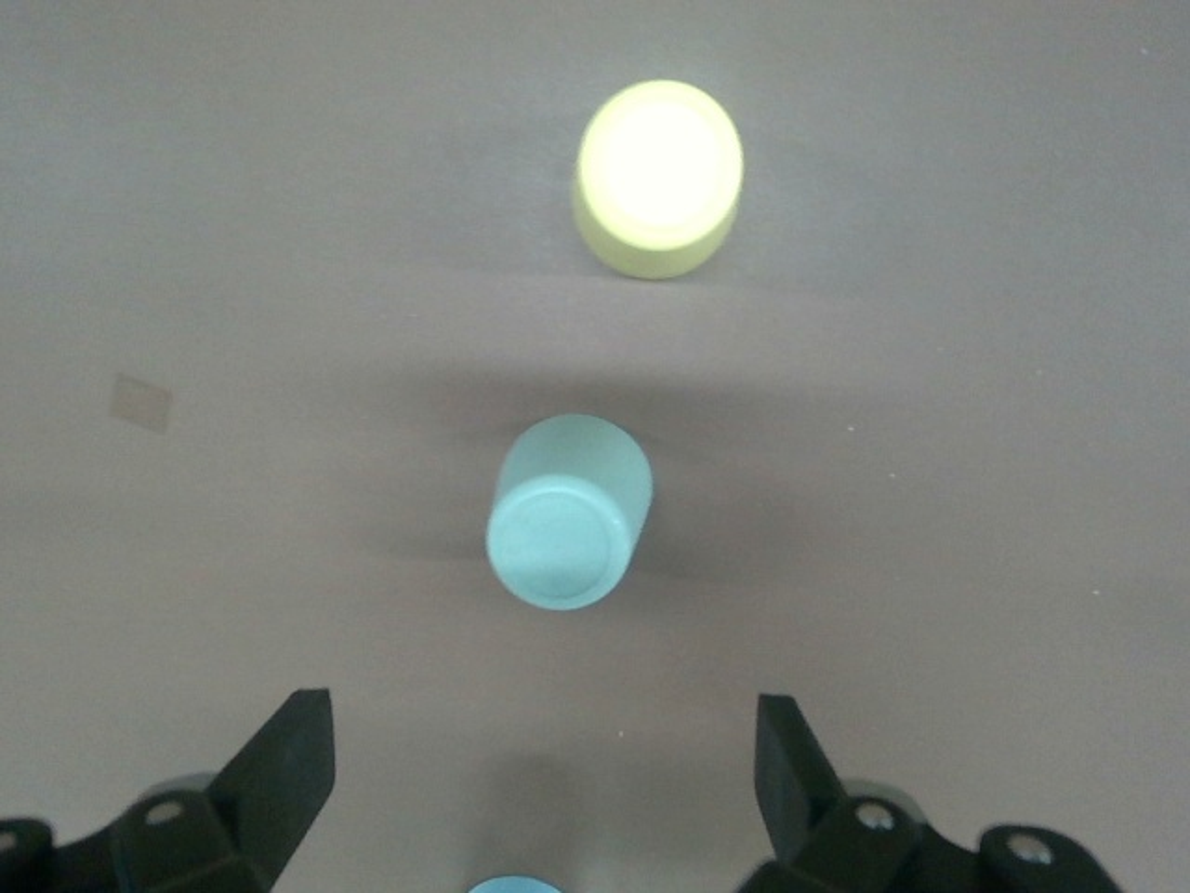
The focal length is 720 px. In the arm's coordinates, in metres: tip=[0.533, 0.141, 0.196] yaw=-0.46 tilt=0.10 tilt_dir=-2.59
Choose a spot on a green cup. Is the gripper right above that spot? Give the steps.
Green cup: pixel (569, 512)
Where the gripper would land: (584, 543)
Offset right in the image ~ -0.005 m
Offset up in the image ~ 0.013 m
Image right, in the arm's axes = (cos(yaw), sin(yaw)) = (cos(-0.46), sin(-0.46)) = (0.896, -0.444)
Image up, in the arm's axes = (-sin(yaw), cos(yaw)) = (0.444, 0.896)
Move = offset right * image right + offset up * image up = -0.005 * (0.896, -0.444) + 0.013 * (0.444, 0.896) = (0.001, 0.014) m
Goal = tip + move = (0.533, 0.141) + (0.001, 0.014) = (0.534, 0.155) m
Length of the move = sqrt(0.001**2 + 0.014**2) = 0.014 m
Lined up (within 0.02 m)? 0.014 < 0.02, so yes
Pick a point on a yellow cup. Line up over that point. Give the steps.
Yellow cup: pixel (659, 179)
Where the gripper would land: (584, 543)
Offset right in the image ~ 0.028 m
Offset up in the image ~ 0.133 m
Image right, in the arm's axes = (cos(yaw), sin(yaw)) = (cos(-0.46), sin(-0.46)) = (0.896, -0.444)
Image up, in the arm's axes = (-sin(yaw), cos(yaw)) = (0.444, 0.896)
Move = offset right * image right + offset up * image up = 0.028 * (0.896, -0.444) + 0.133 * (0.444, 0.896) = (0.084, 0.107) m
Goal = tip + move = (0.533, 0.141) + (0.084, 0.107) = (0.617, 0.248) m
Length of the move = sqrt(0.084**2 + 0.107**2) = 0.136 m
Lined up already (within 0.02 m)? 0.136 >= 0.02, so no
